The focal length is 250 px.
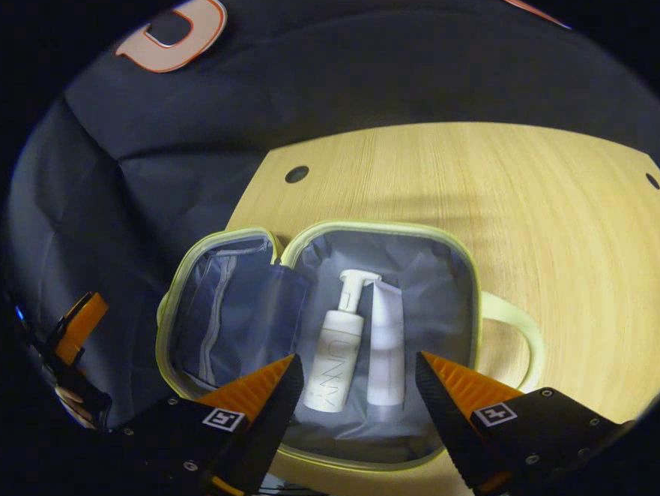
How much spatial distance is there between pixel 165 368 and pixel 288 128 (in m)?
0.56

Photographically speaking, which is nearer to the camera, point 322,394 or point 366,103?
point 322,394

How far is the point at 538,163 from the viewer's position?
0.28 meters

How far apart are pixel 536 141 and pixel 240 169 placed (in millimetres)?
716

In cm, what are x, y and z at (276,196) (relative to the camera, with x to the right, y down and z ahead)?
(-11.3, -12.2, 48.2)

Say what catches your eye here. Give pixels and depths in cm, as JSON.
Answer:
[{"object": "pale yellow-green trimmed suitcase", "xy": [472, 332], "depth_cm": 16.4}, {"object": "white pump bottle", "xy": [338, 347], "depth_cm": 20.8}, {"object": "light wood-grain table", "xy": [545, 219], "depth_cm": 23.7}]

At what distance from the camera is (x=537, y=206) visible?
251 millimetres

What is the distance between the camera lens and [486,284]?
0.23m

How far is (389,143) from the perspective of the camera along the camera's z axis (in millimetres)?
436

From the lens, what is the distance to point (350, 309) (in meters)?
0.24

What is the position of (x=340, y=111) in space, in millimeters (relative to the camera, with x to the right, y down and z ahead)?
(14, -309, 409)

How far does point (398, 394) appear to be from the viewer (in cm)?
17.2

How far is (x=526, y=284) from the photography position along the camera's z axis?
0.698 feet

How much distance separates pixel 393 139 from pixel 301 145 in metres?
0.23

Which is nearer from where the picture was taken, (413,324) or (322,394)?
(322,394)

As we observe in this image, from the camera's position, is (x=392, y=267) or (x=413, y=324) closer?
(x=413, y=324)

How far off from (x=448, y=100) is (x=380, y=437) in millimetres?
578

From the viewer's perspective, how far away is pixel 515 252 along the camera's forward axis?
23.9 cm
